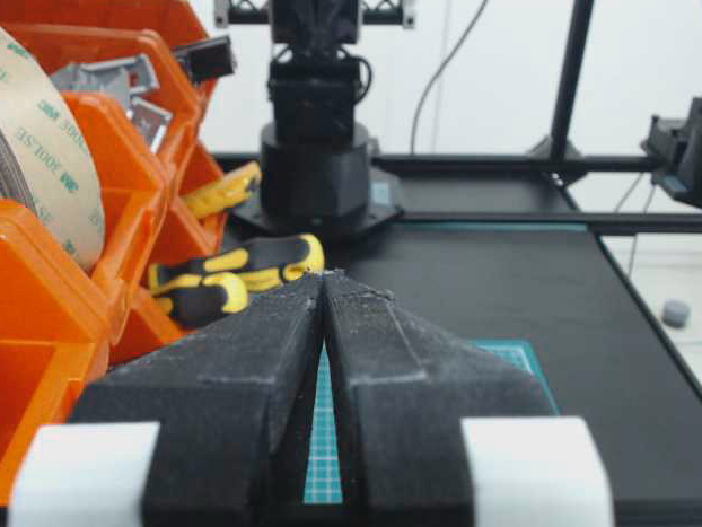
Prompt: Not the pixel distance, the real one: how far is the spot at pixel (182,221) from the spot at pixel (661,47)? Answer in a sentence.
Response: The distance of the spot at pixel (182,221) from the spot at pixel (661,47) is about 1.897 m.

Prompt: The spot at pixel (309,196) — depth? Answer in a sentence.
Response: The range from the camera to the spot at pixel (309,196) is 0.773 m.

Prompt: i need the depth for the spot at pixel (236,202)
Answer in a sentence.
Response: From the lens, the spot at pixel (236,202) is about 0.499 m away.

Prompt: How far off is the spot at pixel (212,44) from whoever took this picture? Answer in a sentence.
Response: The scene depth at the spot at pixel (212,44) is 0.419 m.

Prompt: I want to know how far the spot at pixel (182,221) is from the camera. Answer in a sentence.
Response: The distance from the camera to the spot at pixel (182,221) is 0.433 m.

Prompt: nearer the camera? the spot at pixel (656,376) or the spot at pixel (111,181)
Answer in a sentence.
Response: Weighing the spot at pixel (656,376) against the spot at pixel (111,181) for camera distance, the nearer is the spot at pixel (111,181).

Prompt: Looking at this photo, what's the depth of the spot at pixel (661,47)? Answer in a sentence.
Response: The range from the camera to the spot at pixel (661,47) is 1.971 m.

